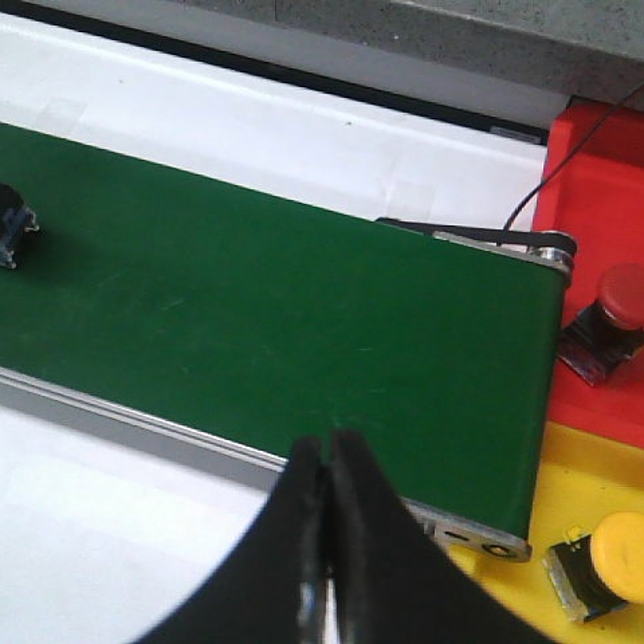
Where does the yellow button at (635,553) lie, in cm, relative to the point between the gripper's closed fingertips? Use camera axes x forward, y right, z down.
(16.5, 12.9, 7.2)
